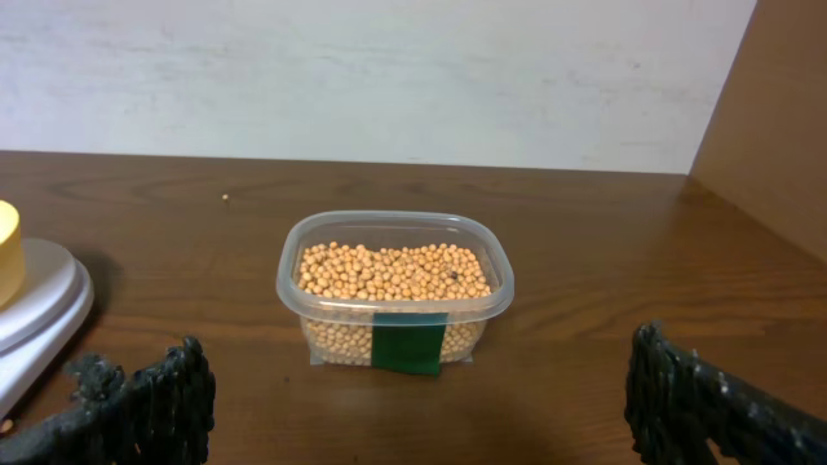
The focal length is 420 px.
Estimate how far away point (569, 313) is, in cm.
36.2
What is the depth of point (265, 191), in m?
0.509
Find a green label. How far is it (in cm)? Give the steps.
Pixel: (406, 344)
Edges: (372, 340), (441, 344)
Apparent span = sqrt((441 - 372)^2 + (344 - 340)^2) = 69 px
Actual span: about 4.5 cm
Depth = focal length * actual span / apparent span = 420 * 4.5 / 69 = 27.4 cm
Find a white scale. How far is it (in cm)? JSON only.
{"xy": [44, 311], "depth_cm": 27.2}
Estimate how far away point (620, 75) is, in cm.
58.4
